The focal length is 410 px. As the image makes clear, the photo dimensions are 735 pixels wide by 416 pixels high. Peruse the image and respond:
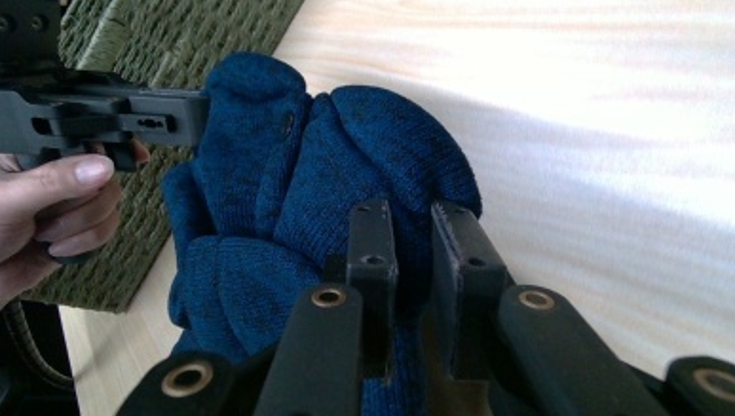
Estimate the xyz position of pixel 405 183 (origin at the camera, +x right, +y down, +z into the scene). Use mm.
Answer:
(11, -7, 119)

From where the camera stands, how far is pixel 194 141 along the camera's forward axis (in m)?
0.195

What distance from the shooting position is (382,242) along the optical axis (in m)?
0.086

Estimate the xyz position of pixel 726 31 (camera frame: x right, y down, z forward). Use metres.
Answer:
(0.133, -0.065, 0.152)

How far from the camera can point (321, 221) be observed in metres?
0.132

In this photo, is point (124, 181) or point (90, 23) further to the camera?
point (90, 23)

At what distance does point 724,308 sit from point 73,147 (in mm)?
263

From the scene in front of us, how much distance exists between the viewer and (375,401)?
3.88 inches

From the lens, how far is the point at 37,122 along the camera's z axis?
186mm

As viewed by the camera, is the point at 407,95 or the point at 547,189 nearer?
the point at 547,189

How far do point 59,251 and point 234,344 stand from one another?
15.4cm

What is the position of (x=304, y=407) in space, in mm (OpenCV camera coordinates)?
(-7, 23, 48)

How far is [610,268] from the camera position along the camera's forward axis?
5.88 inches

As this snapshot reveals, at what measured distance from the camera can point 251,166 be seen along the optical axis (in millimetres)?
171

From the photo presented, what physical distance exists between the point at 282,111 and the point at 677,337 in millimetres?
163

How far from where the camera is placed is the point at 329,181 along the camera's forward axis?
138 millimetres

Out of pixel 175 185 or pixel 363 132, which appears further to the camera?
pixel 175 185

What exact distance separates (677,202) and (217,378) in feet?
0.517

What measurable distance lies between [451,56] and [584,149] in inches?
3.90

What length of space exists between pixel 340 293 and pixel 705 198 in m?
0.138

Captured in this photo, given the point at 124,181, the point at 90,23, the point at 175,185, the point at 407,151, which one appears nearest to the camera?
the point at 407,151

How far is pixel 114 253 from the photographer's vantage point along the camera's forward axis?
35.7 cm

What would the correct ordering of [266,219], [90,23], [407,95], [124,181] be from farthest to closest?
[90,23] > [124,181] > [407,95] > [266,219]
